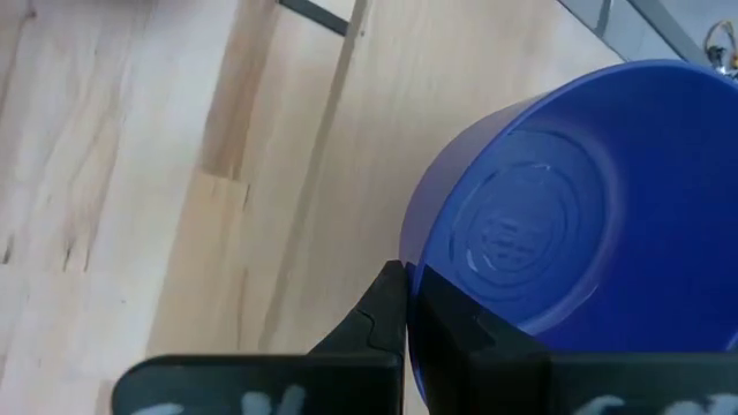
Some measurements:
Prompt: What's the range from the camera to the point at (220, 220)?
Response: Measured from the camera, the point at (220, 220) is 10.5 inches away.

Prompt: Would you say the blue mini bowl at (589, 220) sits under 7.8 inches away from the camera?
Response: yes

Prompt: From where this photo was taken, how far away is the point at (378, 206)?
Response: The distance between the camera and the point at (378, 206) comes out to 6.0 inches.

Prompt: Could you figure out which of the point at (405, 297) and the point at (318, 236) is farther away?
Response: Of the point at (405, 297) and the point at (318, 236), the camera is farther from the point at (318, 236).

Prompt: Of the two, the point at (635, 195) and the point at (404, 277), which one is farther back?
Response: Measured from the camera, the farther of the point at (635, 195) and the point at (404, 277) is the point at (635, 195).

